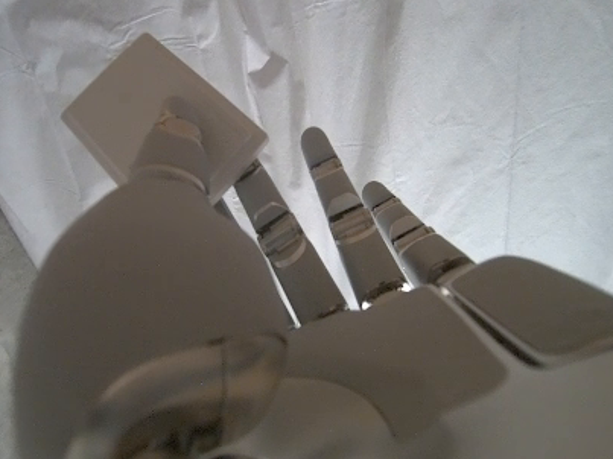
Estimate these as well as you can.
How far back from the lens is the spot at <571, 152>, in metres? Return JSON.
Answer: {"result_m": 0.667}
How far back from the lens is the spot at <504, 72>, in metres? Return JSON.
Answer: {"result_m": 0.617}
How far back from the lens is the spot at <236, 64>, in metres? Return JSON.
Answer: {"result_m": 0.646}
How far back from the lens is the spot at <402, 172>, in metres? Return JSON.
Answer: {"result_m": 0.698}
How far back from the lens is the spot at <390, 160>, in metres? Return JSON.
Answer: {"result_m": 0.688}
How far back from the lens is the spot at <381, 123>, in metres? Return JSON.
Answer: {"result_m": 0.664}
